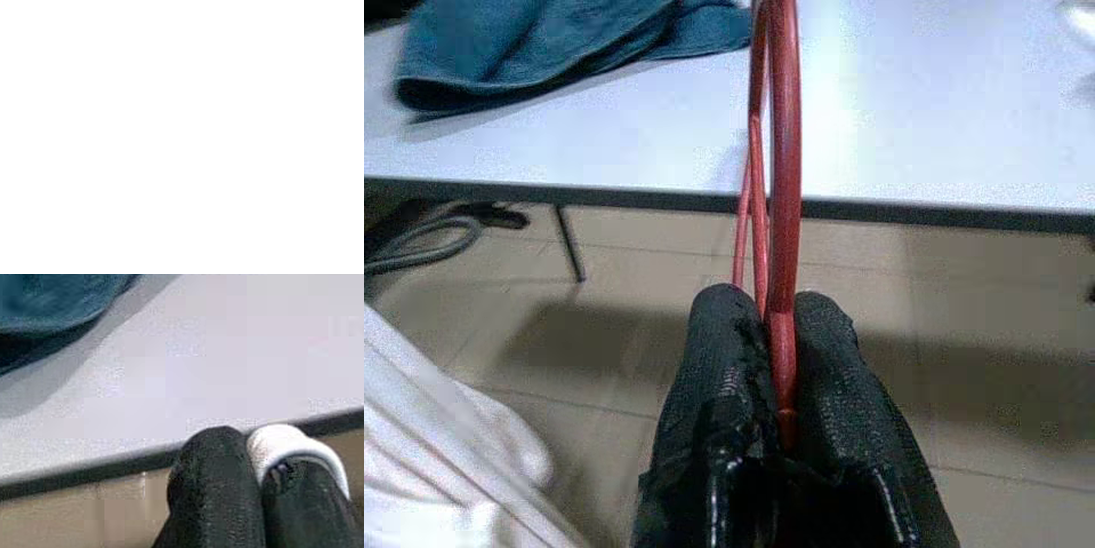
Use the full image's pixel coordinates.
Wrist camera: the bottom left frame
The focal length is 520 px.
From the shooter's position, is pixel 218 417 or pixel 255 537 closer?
pixel 255 537

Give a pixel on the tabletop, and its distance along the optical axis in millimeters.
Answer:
(219, 353), 335 millimeters

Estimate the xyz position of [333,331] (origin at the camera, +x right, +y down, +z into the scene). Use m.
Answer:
(0.103, -0.055, 0.351)

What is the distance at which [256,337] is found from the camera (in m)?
0.350

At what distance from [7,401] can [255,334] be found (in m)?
0.165

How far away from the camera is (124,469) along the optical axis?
25.5cm

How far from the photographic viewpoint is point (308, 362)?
32.0cm

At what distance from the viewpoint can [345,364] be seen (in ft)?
1.037

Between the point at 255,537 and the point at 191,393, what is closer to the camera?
the point at 255,537

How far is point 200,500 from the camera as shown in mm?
70

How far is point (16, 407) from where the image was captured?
0.972 feet

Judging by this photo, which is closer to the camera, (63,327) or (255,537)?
(255,537)

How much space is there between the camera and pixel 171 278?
1.459 ft

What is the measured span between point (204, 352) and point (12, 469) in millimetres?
143

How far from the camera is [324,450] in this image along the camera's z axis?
8.1 cm

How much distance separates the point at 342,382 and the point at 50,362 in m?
0.181

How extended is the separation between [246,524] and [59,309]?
31.2 cm

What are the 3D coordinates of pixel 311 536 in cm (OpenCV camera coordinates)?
(1.6, 1.6, 6.4)
